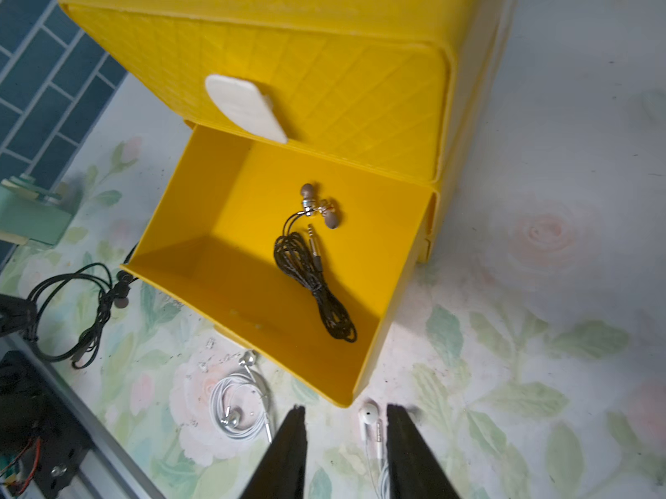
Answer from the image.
Could you check if the surface at [139, 20] is closer to the camera than 200 millimetres?
Yes.
Can you measure the surface at [139, 20] to the surface at [212, 355]? Reply in plain English.
My estimate is 290 millimetres.
Please determine how far apart the surface at [618, 291] and the surface at [351, 40] are. Reply in plain English.
I get 295 millimetres.
